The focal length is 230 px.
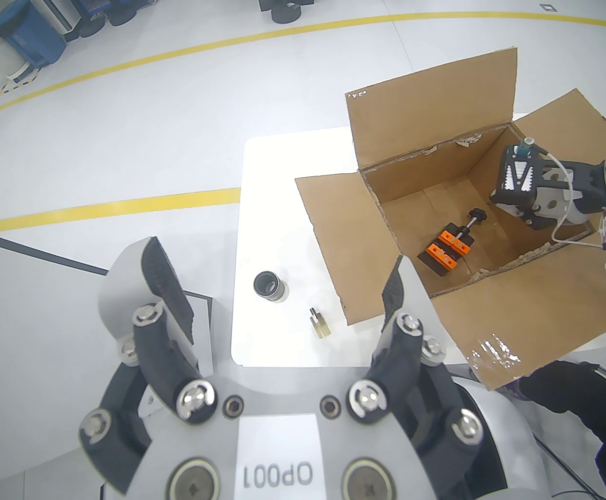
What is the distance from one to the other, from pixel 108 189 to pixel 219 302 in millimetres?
1075

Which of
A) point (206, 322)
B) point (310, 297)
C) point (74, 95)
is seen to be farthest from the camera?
point (74, 95)

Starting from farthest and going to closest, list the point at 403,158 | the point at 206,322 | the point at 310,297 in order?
the point at 206,322 → the point at 310,297 → the point at 403,158

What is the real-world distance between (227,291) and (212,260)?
0.189 meters

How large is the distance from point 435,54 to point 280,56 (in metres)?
1.110

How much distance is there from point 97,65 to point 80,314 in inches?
109.65

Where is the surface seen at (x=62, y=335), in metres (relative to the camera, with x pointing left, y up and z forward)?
(0.448, -0.162, 0.381)

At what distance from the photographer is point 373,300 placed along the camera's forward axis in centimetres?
31.9

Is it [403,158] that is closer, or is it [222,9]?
[403,158]

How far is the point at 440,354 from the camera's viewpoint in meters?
0.085

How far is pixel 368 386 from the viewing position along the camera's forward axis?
68 millimetres

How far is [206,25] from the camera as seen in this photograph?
1.883 metres

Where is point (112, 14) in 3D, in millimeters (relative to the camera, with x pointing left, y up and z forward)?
(2115, 2632, 2103)

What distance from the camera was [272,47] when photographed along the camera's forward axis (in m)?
1.705

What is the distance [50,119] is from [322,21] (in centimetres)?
242.7

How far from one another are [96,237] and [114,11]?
2.849 meters

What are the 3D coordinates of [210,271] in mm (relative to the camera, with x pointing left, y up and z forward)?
(476, -112, 1163)

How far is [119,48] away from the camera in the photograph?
1.912 m

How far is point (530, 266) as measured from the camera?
330 millimetres

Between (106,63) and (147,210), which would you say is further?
(106,63)

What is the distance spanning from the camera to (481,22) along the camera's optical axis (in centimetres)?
164.7

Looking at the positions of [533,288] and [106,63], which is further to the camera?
[106,63]

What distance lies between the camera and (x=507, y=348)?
0.941 ft
